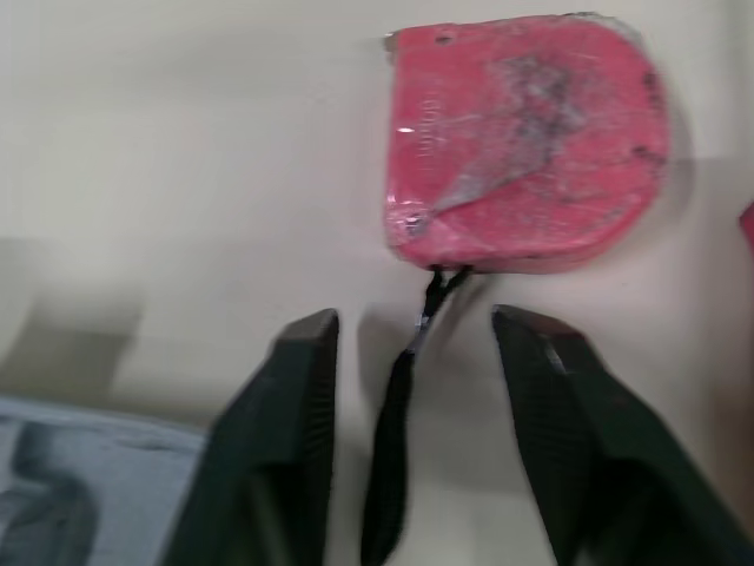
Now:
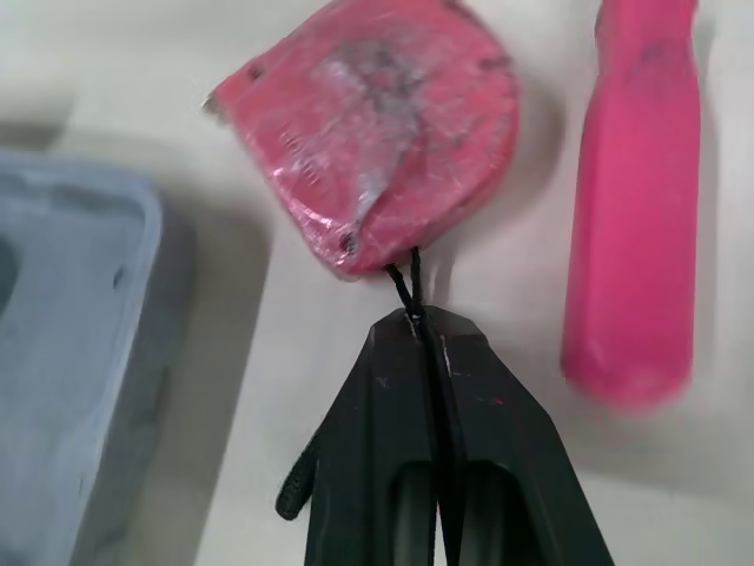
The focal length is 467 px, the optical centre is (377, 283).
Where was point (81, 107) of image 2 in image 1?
[150, 324]
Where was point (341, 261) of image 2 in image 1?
moved
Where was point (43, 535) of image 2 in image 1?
out of view
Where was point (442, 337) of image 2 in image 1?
on the gripper
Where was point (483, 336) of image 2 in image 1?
on the gripper
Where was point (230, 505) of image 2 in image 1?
out of view
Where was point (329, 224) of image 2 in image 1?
moved
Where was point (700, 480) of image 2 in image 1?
out of view
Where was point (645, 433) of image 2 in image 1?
out of view
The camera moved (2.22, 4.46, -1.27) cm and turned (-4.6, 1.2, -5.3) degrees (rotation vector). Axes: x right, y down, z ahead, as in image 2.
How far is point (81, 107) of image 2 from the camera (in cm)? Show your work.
In image 1: (150, 324)
Lens distortion: small
With the camera's turn undone = (150, 324) rotated by (4.6, -1.2, 5.3) degrees = (137, 265)
Parallax in y = 265 − 107 = 158 px
Pixels from centre = 265 − 283 = -18 px
Depth = (focal length × move down − pixels from centre × move ahead) / parallax = (467 × 4.46 − (-18) × (-1.27)) / 158 = (2082.82 − 22.86) / 158 = 2059.96 / 158 = 13.0 cm
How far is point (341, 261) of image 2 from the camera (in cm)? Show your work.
In image 1: it moved, so can't triangulate
Depth by eye ≈ 9.2 cm
